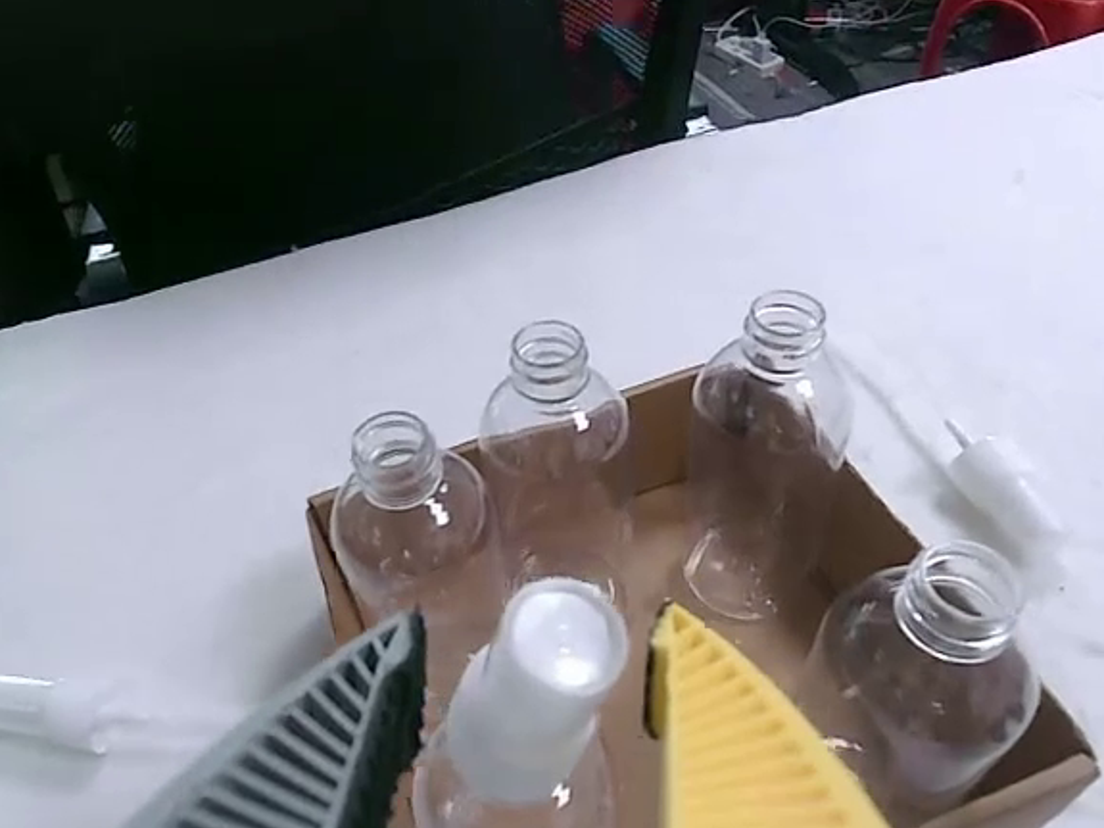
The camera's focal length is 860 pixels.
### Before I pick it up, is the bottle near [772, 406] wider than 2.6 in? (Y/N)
N.

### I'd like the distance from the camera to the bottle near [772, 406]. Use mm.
I'd say 232 mm.

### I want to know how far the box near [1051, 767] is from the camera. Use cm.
20.0 cm or so.

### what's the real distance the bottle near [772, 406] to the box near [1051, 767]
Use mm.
approx 106 mm

